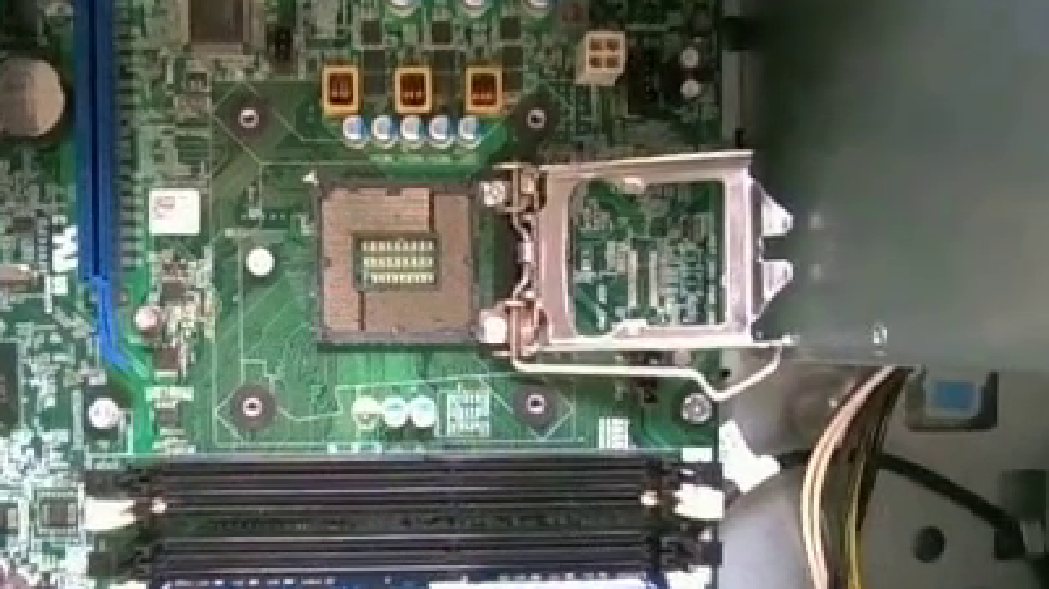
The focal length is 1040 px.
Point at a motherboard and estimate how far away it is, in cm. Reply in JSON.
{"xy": [202, 98], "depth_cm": 26.8}
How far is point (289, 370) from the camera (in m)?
0.273
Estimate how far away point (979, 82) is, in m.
0.175
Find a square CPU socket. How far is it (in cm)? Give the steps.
Location: (398, 273)
Endpoints: (396, 184), (396, 341)
Size in pixels = 341 - 184 = 157 px
Real size: about 4.1 cm
Distance = focal length * real size / size in pixels = 1040 * 4.1 / 157 = 27.2 cm
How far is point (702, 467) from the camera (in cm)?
26.2
